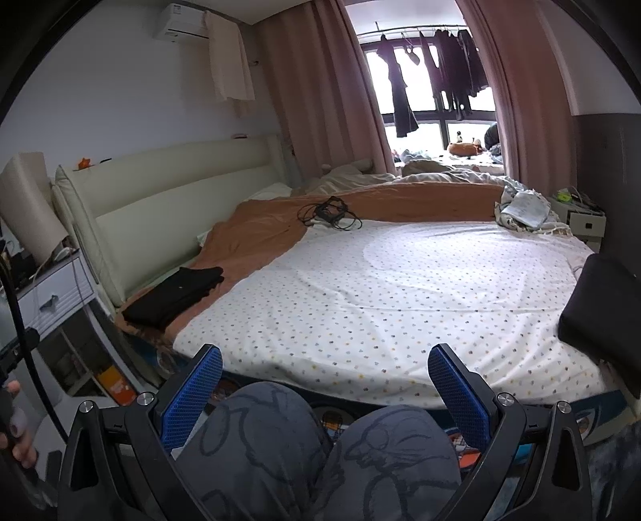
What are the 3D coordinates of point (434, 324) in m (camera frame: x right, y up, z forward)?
(0.207, -0.094, 0.428)

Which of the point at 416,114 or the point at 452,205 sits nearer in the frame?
the point at 452,205

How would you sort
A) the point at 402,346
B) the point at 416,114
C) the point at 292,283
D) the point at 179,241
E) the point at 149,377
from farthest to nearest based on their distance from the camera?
the point at 416,114
the point at 179,241
the point at 149,377
the point at 292,283
the point at 402,346

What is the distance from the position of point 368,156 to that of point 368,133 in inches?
7.35

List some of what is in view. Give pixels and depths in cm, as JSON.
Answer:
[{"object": "folded black garment", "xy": [176, 295], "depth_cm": 65.5}, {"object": "white dotted sheet", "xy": [401, 293], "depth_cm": 55.1}]

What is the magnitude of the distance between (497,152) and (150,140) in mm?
2594

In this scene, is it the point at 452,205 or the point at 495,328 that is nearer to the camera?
the point at 495,328

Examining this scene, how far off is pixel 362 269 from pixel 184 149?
1.277 metres

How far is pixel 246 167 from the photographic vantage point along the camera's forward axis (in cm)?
168.0

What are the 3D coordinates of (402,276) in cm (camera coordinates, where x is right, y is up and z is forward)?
(20.3, -0.4, 61.8)

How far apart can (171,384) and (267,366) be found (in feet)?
1.278

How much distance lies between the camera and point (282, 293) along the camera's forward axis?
0.652 metres

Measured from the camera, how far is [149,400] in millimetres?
62

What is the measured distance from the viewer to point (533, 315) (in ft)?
1.124

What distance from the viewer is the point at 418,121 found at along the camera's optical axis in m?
2.201

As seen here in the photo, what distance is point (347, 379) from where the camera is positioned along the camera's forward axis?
381 mm

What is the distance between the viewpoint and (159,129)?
105.3cm

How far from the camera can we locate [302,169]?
6.571 feet
